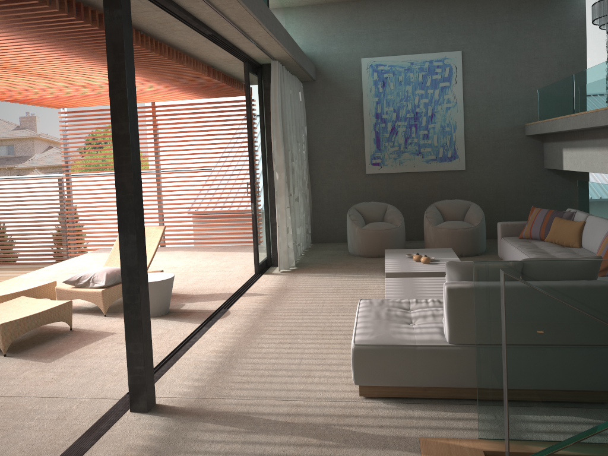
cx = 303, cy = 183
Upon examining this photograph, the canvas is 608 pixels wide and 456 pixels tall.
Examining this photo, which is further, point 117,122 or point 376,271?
point 376,271

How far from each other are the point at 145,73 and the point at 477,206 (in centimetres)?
528

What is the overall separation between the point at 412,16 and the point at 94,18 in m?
6.18

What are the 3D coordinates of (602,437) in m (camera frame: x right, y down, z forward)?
(0.42, 0.36, 0.74)

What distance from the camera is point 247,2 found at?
4.73 m

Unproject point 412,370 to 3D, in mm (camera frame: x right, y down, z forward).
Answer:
(684, 1170, 3296)

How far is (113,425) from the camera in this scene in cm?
321

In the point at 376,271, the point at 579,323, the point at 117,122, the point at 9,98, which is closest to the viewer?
the point at 579,323

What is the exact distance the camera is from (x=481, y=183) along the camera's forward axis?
9.14 metres

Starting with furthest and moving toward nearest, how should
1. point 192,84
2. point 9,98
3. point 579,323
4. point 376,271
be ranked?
point 9,98, point 192,84, point 376,271, point 579,323

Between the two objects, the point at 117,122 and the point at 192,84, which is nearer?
the point at 117,122

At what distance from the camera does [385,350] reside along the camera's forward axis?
3.32 meters

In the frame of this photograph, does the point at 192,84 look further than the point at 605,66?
Yes

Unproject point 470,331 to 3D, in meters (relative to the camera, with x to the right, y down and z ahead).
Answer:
(1.03, 0.91, 3.24)

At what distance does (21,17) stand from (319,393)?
3563 millimetres

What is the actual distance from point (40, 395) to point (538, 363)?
332 cm

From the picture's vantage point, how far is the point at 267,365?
4030mm

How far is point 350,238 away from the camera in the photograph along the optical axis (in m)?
8.26

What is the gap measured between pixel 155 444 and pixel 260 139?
5.25m

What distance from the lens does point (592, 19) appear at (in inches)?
335

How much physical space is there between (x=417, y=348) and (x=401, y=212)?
6184mm

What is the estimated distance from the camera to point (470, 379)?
3.25 meters

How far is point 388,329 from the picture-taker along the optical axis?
354 centimetres
